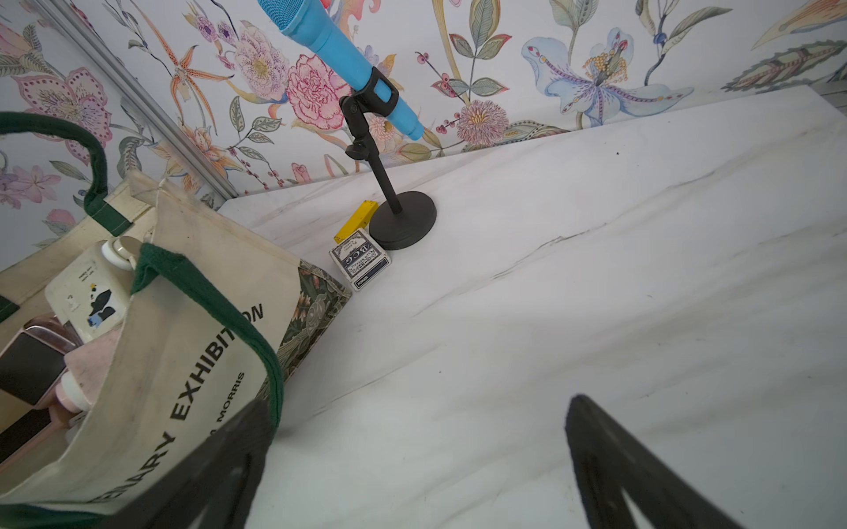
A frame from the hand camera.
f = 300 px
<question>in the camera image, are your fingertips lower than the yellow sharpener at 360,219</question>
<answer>Yes.</answer>
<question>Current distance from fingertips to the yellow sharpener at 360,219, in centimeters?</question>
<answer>42.7 centimeters.</answer>
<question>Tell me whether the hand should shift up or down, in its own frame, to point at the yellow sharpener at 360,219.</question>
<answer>Down.</answer>
